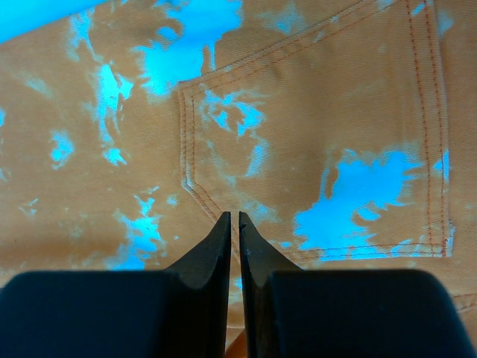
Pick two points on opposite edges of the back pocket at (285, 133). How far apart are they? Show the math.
Actual size ≈ 14.7 cm
Edges: (181, 138), (446, 126)
Size in pixels = √((446 − 181)² + (138 − 126)²) = 265 px
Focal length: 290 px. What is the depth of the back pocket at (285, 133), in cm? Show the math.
Depth = focal length × actual size / size in pixels = 290 × 14.7 / 265 = 16.1 cm
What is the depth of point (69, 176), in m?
0.218
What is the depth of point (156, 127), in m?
0.188
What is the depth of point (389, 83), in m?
0.145
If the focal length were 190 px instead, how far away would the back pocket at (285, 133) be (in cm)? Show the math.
Depth = focal length × actual size / size in pixels = 190 × 14.7 / 265 = 10.5 cm
